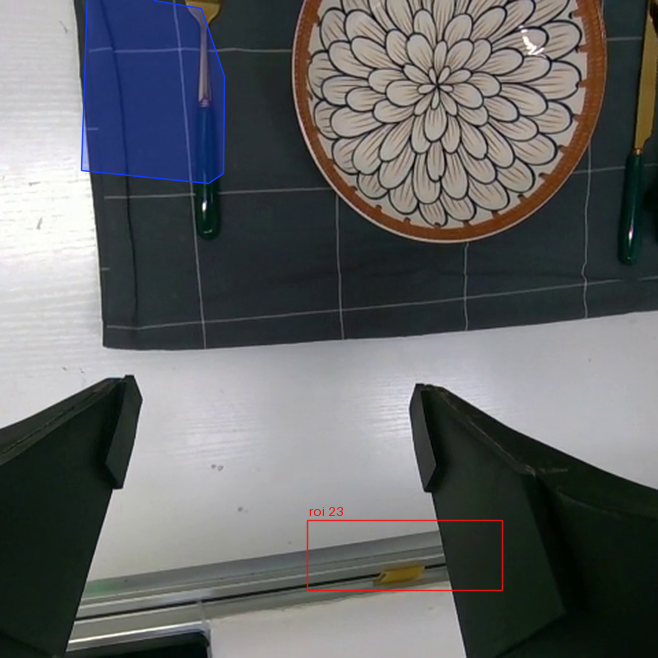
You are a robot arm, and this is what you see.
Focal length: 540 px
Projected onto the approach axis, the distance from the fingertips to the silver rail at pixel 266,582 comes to four centimetres.
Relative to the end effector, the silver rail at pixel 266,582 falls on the left.
